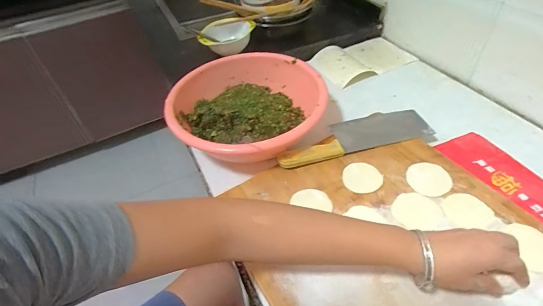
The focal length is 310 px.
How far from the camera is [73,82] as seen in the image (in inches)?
51.92

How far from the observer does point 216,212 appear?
1.064ft

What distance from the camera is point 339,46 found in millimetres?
834

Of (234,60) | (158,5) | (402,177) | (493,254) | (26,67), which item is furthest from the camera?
(26,67)

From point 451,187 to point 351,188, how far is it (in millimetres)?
150

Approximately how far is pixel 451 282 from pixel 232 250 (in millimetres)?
239

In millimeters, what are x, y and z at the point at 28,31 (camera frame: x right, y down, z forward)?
(-975, -485, 1261)

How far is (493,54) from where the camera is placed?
0.635 meters

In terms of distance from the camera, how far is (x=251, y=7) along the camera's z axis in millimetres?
752

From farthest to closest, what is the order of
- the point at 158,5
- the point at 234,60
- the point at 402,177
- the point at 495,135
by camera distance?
the point at 158,5, the point at 234,60, the point at 495,135, the point at 402,177

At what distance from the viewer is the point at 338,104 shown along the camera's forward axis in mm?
694

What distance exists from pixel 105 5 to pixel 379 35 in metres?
1.053

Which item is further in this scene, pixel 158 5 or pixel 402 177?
pixel 158 5

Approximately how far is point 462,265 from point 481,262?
1.7 cm

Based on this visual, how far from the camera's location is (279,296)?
1.303 ft

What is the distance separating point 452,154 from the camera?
560 mm

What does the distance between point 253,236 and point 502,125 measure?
0.537 m

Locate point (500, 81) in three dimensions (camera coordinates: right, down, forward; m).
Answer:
(0.470, -0.147, 0.648)

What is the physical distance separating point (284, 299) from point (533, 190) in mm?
424

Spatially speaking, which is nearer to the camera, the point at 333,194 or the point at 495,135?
the point at 333,194

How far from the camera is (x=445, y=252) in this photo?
329mm

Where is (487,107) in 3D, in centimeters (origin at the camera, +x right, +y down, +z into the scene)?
(42.6, -9.0, 61.9)

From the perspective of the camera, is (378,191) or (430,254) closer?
(430,254)
